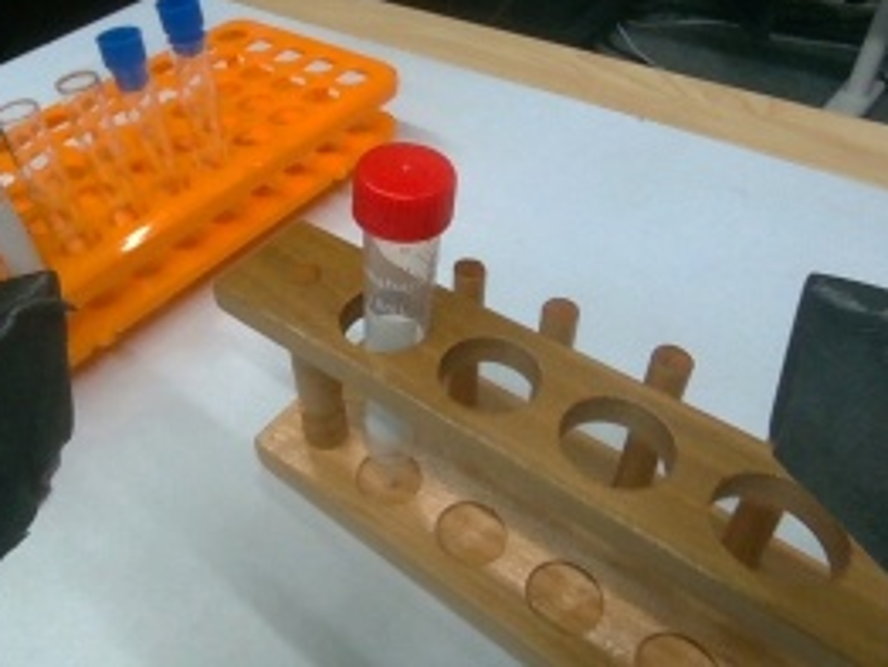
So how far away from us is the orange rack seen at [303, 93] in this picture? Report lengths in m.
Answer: The orange rack seen at [303, 93] sits about 0.352 metres away.
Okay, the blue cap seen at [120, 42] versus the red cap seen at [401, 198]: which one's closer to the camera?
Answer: The red cap is closest.
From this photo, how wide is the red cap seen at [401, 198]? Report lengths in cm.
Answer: Best guess: 1.9 centimetres.
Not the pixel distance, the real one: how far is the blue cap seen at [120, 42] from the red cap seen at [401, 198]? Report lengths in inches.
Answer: Around 6.3 inches.
